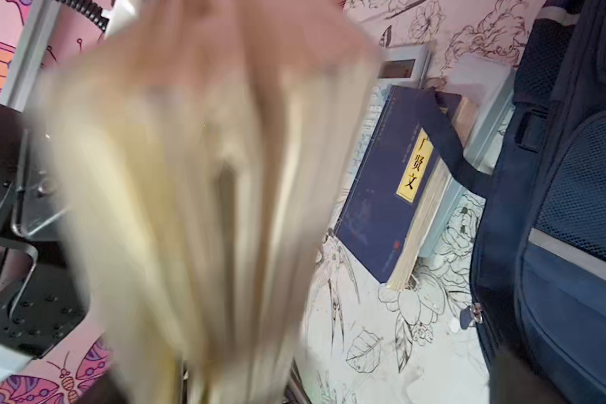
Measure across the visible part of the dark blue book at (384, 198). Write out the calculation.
True size ≈ 15.7 cm
Edge pixels: (359, 261), (417, 117)
Size in the image = √((417 − 359)² + (261 − 117)²) = 155 px
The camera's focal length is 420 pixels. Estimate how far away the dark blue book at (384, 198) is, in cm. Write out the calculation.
Distance from the camera = focal length × true size ÷ size in the image = 420 × 15.7 ÷ 155 = 42.5 cm
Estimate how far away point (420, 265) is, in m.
0.43
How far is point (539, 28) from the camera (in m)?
0.34
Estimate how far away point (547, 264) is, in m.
0.27
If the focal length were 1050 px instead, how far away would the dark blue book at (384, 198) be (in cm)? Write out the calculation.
Distance from the camera = focal length × true size ÷ size in the image = 1050 × 15.7 ÷ 155 = 106.4 cm
